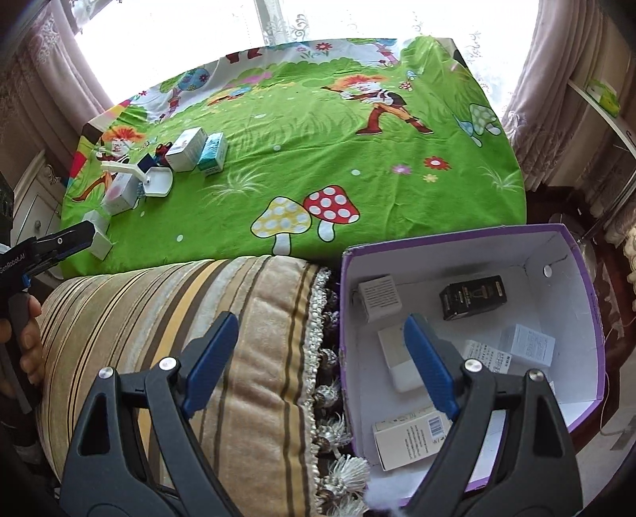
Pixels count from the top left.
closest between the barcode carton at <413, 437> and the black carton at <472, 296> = barcode carton
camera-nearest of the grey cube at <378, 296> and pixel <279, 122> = grey cube at <378, 296>
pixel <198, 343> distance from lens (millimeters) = 83
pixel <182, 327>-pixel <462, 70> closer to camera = pixel <182, 327>
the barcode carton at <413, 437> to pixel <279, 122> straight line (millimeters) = 462
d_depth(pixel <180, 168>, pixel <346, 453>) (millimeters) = 199
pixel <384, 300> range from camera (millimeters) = 262
